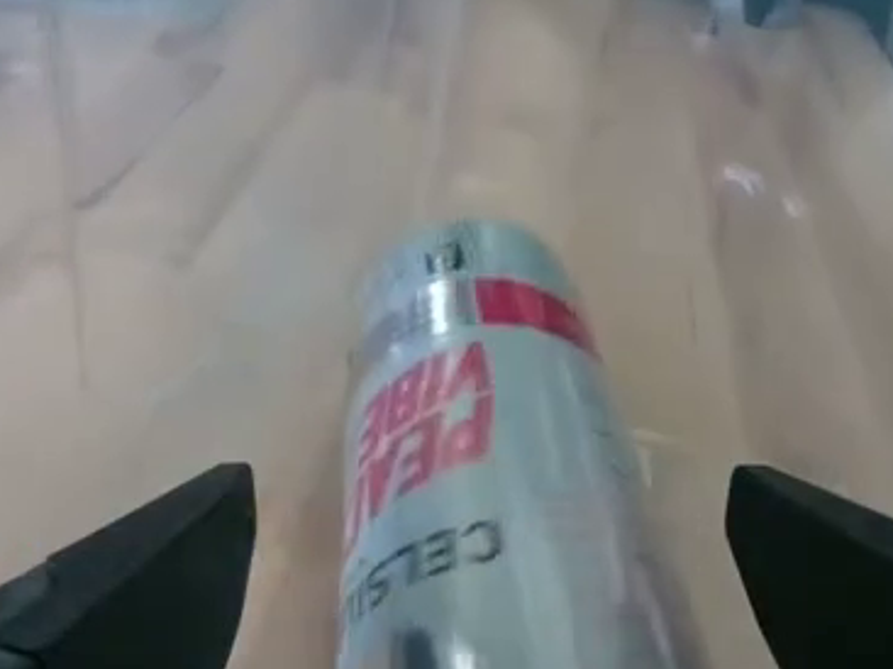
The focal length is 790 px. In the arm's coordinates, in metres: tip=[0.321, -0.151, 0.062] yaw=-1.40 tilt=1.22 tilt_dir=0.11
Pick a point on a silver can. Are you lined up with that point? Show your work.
Silver can: pixel (455, 521)
Going straight down, the gripper lands at: (490, 515)
Offset right in the image ~ -0.005 m
Offset up in the image ~ 0.000 m
Image right, in the arm's axes = (cos(yaw), sin(yaw)) = (cos(-1.40), sin(-1.40)) = (0.170, -0.985)
Image up, in the arm's axes = (-sin(yaw), cos(yaw)) = (0.985, 0.170)
Move = offset right * image right + offset up * image up = -0.005 * (0.170, -0.985) + 0.000 * (0.985, 0.170) = (-0.001, 0.005) m
New position = tip + move = (0.321, -0.151) + (-0.001, 0.005) = (0.320, -0.146) m
Length of the move = sqrt((-0.001)**2 + 0.005**2) = 0.005 m
Lined up (within 0.02 m)? 0.005 < 0.02, so yes
